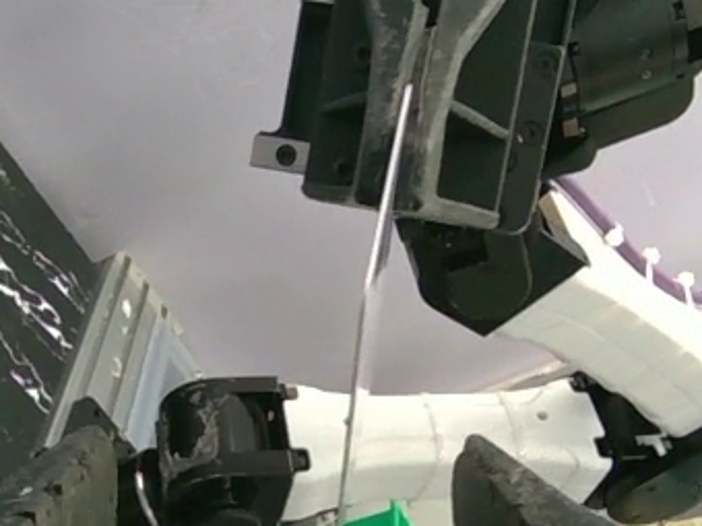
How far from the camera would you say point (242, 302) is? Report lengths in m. Estimated at 0.791 metres.
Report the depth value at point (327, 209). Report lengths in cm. About 74.2 centimetres.
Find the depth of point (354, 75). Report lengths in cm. It's about 23.6 centimetres away.
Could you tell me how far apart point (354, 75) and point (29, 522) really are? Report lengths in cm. About 16.5 centimetres.
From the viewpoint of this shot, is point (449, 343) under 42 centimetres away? No
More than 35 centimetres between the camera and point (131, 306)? Yes
